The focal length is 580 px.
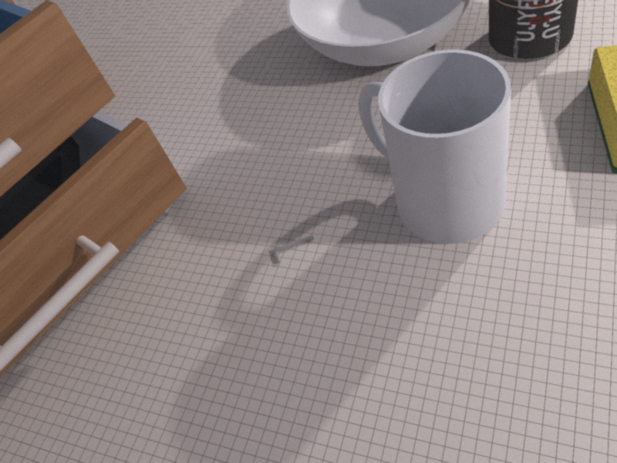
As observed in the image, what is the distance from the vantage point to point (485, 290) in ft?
1.316

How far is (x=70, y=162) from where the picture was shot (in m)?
0.541

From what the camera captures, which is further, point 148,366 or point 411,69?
point 148,366

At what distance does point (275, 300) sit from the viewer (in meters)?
0.437

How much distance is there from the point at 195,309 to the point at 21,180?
0.686 feet

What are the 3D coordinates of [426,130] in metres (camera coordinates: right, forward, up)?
(0.090, 0.444, 0.077)

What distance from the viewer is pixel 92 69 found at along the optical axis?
42.6 centimetres

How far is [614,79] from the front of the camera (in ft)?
1.438

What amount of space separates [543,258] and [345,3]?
36.2cm

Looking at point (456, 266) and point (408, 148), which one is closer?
point (408, 148)

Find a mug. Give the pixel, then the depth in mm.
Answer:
(444,167), 365 mm

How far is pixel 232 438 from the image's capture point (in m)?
0.381

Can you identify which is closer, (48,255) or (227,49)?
(48,255)

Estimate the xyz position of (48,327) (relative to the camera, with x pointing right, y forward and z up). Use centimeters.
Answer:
(-20.3, 45.4, -7.5)

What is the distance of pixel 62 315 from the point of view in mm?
477

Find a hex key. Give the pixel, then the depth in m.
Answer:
(288,246), 0.461 m

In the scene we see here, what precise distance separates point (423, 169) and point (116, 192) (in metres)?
0.238

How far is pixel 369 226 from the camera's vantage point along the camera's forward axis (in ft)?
1.500

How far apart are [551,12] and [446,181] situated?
215 millimetres
